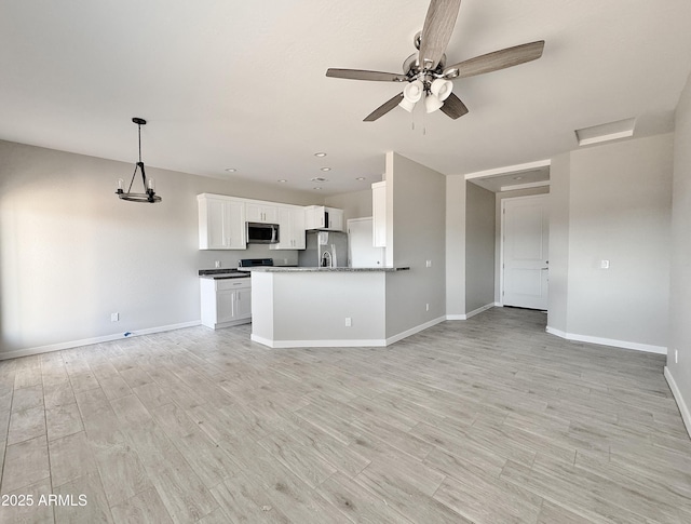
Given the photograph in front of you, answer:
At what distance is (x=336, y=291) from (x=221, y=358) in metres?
1.65

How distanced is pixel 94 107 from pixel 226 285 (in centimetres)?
302

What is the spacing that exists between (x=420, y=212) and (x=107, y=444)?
4435 millimetres

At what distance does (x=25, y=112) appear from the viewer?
2.88 metres

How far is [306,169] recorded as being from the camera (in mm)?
5023

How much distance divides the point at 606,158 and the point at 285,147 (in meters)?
4.26

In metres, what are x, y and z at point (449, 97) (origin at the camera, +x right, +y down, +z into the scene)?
(0.77, -1.21, 2.19)

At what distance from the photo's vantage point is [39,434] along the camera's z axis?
7.00 feet

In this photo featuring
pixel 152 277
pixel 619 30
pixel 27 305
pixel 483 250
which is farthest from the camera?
pixel 483 250

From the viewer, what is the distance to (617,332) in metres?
3.91

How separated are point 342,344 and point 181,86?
10.8 ft

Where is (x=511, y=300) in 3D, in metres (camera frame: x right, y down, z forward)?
(3.63, 0.85, 6.50)

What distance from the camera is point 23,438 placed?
210 cm

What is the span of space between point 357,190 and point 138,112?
4.61 m

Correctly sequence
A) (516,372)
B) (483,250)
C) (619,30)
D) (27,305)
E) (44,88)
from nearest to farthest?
1. (619,30)
2. (44,88)
3. (516,372)
4. (27,305)
5. (483,250)

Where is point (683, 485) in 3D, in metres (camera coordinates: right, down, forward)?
(1.86, 1.23, 1.63)

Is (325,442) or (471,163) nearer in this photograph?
(325,442)

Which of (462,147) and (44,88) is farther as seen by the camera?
(462,147)

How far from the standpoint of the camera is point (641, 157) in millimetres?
3719

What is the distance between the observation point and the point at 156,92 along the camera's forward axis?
2.55 meters

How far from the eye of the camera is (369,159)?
4.50 meters

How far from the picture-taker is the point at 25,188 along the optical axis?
12.4ft

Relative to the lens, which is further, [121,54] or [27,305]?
[27,305]
